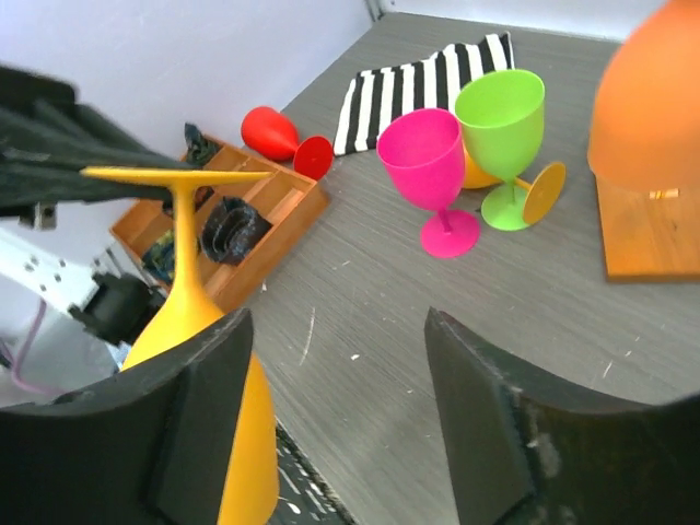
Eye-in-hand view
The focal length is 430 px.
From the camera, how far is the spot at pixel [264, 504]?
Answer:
Roughly 0.206 metres from the viewpoint.
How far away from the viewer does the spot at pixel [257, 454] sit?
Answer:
Close to 0.200 metres.
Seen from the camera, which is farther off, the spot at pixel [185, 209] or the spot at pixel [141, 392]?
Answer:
The farther one is the spot at pixel [185, 209].
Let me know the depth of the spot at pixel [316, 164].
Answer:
Roughly 0.683 metres from the viewpoint.
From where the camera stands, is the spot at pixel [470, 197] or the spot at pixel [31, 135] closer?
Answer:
The spot at pixel [31, 135] is nearer.
